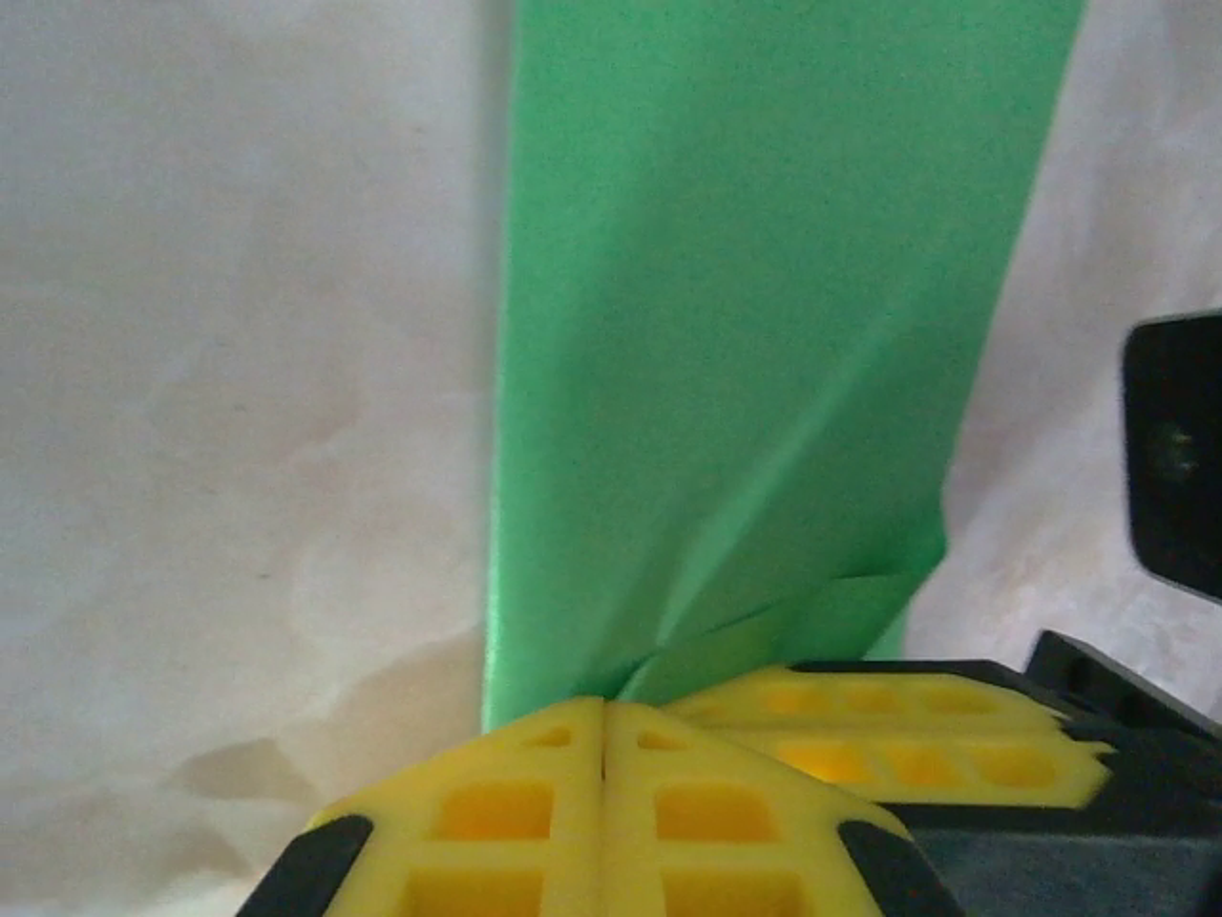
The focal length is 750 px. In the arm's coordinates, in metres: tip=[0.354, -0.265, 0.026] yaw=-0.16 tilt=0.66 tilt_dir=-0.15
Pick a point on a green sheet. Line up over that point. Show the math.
Green sheet: pixel (770, 195)
Going straight down, the gripper lands at: (565, 701)
Error right in the image ≈ 0.030 m
Error up in the image ≈ 0.061 m
Image right, in the arm's axes = (cos(yaw), sin(yaw)) = (cos(-0.16), sin(-0.16)) = (0.987, -0.159)
Image up, in the arm's axes = (-sin(yaw), cos(yaw)) = (0.159, 0.987)
Move = error right × image right + error up × image up = 0.030 × (0.987, -0.159) + 0.061 × (0.159, 0.987) = (0.039, 0.055) m
New position = tip + move = (0.354, -0.265) + (0.039, 0.055) = (0.393, -0.210) m
Length of the move = √(0.039² + 0.055²) = 0.067 m
Lined up before moving (within 0.02 m)? 0.067 ≥ 0.02, so no
